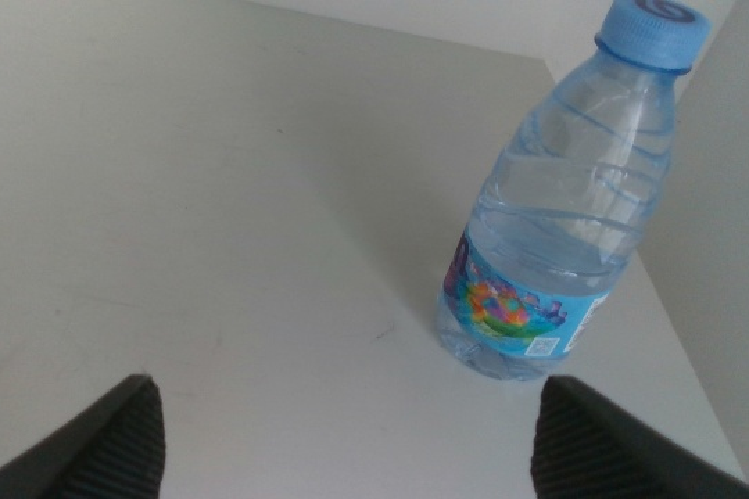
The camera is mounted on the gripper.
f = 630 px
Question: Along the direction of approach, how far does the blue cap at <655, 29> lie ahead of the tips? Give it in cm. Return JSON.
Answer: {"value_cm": 10.8}

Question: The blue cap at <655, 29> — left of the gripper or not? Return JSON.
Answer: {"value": false}

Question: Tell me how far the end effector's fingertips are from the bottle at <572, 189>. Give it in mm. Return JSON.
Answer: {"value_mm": 148}

